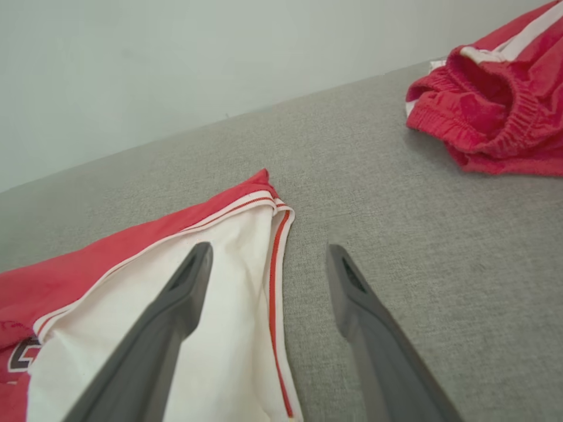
(1) depth from camera for the surface at (494, 54)
[metres] Round it. Number only.
Solution: 0.20
(2) From the camera's point of view, is the elastic waistband located at (531, 111) more than 0.084 m away? (Y/N)
Solution: Y
(3) Estimate the true distance between the surface at (365, 112) and the elastic waistband located at (531, 111). [metres] Round it. Number only.
Solution: 0.14
(4) Which is farther out, the surface at (365, 112) or the surface at (543, 150)?
Solution: surface at (365, 112)
(5) Work out how far the surface at (142, 99) is from the camera's viewpoint. [metres] Round it. Number only.
Solution: 0.59
(6) How far does the camera sit from the surface at (558, 394) in metres? Round it. Number only.
Solution: 0.11
